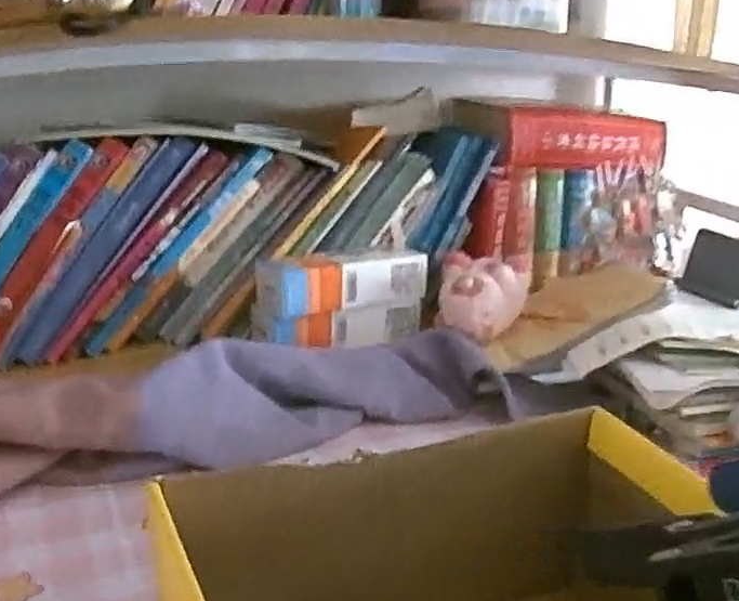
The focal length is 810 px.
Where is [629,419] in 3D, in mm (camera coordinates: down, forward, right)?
(100, 685, 230)

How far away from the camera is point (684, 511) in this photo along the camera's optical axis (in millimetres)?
351

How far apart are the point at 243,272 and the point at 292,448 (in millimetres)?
188

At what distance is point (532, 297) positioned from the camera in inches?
30.86

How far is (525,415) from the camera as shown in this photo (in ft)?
2.217

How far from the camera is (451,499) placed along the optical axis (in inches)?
15.43

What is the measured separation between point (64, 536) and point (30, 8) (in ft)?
1.243

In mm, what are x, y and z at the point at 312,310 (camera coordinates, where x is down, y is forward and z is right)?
(8, 680, -48)

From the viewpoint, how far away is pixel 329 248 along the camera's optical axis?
73.8 centimetres

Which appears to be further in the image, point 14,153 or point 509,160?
point 509,160

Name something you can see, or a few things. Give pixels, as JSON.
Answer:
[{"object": "yellow box", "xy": [209, 586]}]

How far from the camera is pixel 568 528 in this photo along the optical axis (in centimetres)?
42.8

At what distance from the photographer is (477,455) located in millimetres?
391

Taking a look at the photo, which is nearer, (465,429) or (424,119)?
(465,429)

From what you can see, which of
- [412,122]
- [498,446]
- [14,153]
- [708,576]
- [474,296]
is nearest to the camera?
[708,576]

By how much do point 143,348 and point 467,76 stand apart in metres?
0.498

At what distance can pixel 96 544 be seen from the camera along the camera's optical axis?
47.7 centimetres

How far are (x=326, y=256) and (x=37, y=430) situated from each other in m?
0.294
